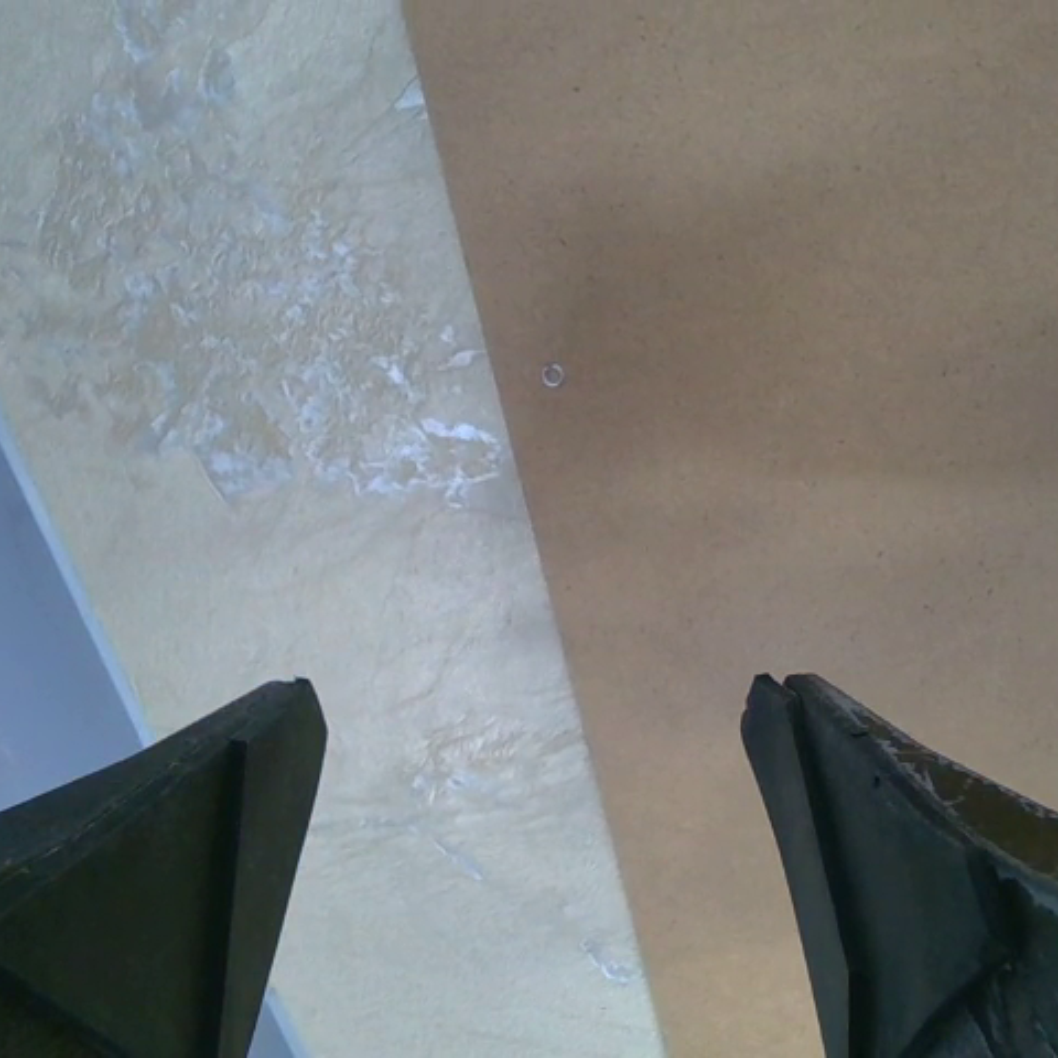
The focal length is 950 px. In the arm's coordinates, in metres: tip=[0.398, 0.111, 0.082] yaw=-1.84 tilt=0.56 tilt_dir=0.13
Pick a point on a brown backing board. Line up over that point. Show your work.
Brown backing board: at (1012, 331)
Going straight down, the gripper lands at: (624, 566)
Error right in the image ≈ 0.073 m
Error up in the image ≈ 0.052 m
Image right, in the arm's axes = (cos(yaw), sin(yaw)) = (cos(-1.84), sin(-1.84)) = (-0.266, -0.964)
Image up, in the arm's axes = (-sin(yaw), cos(yaw)) = (0.964, -0.266)
Move = error right × image right + error up × image up = 0.073 × (-0.266, -0.964) + 0.052 × (0.964, -0.266) = (0.031, -0.084) m
New position = tip + move = (0.398, 0.111) + (0.031, -0.084) = (0.429, 0.027) m
Distance to move = √(0.031² + (-0.084)²) = 0.090 m
Lined up before the move (within 0.02 m)? 0.090 ≥ 0.02, so no
